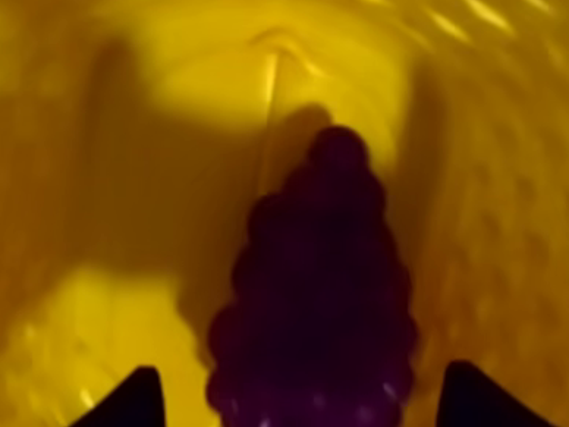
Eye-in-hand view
**Question:** Give me the depth of the surface at <10, 323>. Reply in plain English.
**Answer:** Relative to the camera, the surface at <10, 323> sits at a depth of 0.179 metres.

**Question:** Give me the depth of the surface at <401, 11>. Reply in plain English.
**Answer:** Relative to the camera, the surface at <401, 11> sits at a depth of 0.161 metres.

**Question:** Give me the depth of the surface at <324, 261>. Reply in plain English.
**Answer:** Relative to the camera, the surface at <324, 261> sits at a depth of 0.159 metres.

**Question:** Give me the depth of the surface at <25, 71>. Reply in plain English.
**Answer:** Relative to the camera, the surface at <25, 71> sits at a depth of 0.148 metres.

**Question:** Give me the depth of the surface at <335, 116>. Reply in plain English.
**Answer:** Relative to the camera, the surface at <335, 116> sits at a depth of 0.193 metres.

**Question:** Give me the depth of the surface at <228, 134>. Reply in plain English.
**Answer:** Relative to the camera, the surface at <228, 134> sits at a depth of 0.195 metres.

**Question:** Looking at this photo, what's the depth of the surface at <417, 41>? Reply in plain English.
**Answer:** The surface at <417, 41> sits 0.177 metres from the camera.

**Question:** Measure how far the surface at <335, 116> and the surface at <324, 261> are from each other. Reply in plain English.
**Answer:** Measured in 3D, the distance from the surface at <335, 116> to the surface at <324, 261> is 0.058 metres.

